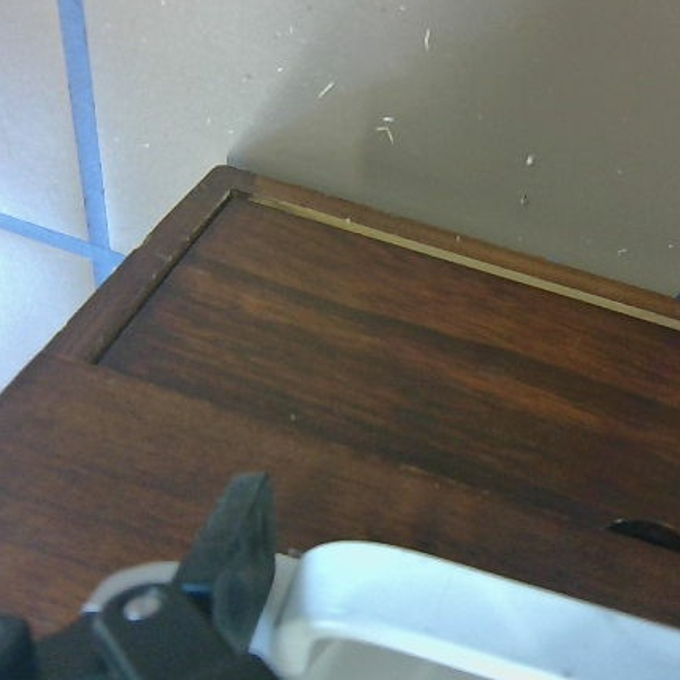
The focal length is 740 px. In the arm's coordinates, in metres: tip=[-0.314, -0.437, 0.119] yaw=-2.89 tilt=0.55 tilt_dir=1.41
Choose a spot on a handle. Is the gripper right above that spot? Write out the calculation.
Handle: at (444, 593)
Spot straight below the gripper: (565, 181)
Offset right in the picture ≈ -0.006 m
Offset up in the picture ≈ -0.010 m
Picture right, in the arm's axes = (cos(yaw), sin(yaw)) = (cos(-2.89), sin(-2.89)) = (-0.969, -0.249)
Picture up, in the arm's axes = (-sin(yaw), cos(yaw)) = (0.249, -0.969)
Move = offset right × picture right + offset up × picture up = -0.006 × (-0.969, -0.249) + (-0.010) × (0.249, -0.969) = (0.003, 0.011) m
Goal = tip + move = (-0.314, -0.437) + (0.003, 0.011) = (-0.311, -0.426) m
Length of the move = √(0.003² + 0.011²) = 0.011 m
Lined up (within 0.02 m)? 0.011 < 0.02, so yes
